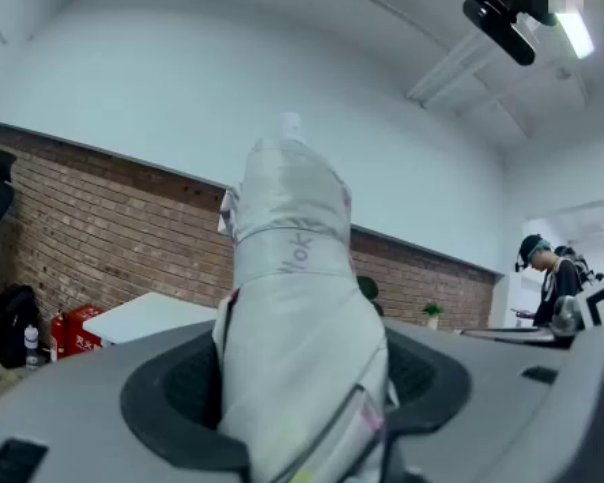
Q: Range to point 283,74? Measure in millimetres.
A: 1184mm
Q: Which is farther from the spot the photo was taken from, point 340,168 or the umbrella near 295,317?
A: Point 340,168
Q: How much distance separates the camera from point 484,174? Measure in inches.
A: 73.1in
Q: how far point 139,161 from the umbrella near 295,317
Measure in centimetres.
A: 134.3cm
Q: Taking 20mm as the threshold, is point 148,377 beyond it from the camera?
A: Yes
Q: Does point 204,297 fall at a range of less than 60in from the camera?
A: Yes
